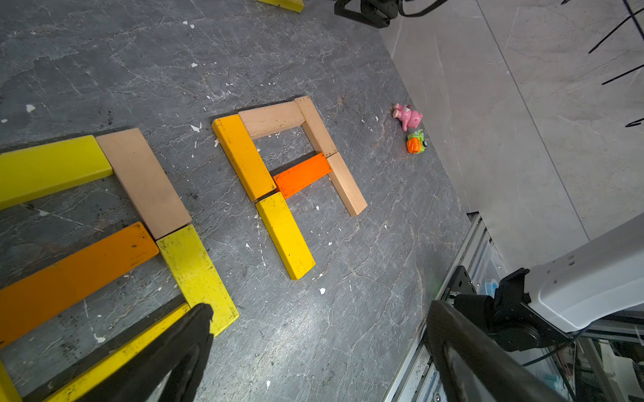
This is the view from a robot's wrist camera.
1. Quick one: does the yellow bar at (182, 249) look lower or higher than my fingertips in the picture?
higher
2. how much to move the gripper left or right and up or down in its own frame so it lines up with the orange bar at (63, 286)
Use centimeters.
16.8 cm to the left, then 3.1 cm down
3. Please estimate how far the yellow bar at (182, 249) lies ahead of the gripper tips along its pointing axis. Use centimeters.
8.7 cm
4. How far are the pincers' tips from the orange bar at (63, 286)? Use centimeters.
17.6 cm
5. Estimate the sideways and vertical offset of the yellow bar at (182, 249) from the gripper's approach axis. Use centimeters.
11.7 cm to the left, then 3.8 cm down
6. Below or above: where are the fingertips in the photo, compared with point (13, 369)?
above
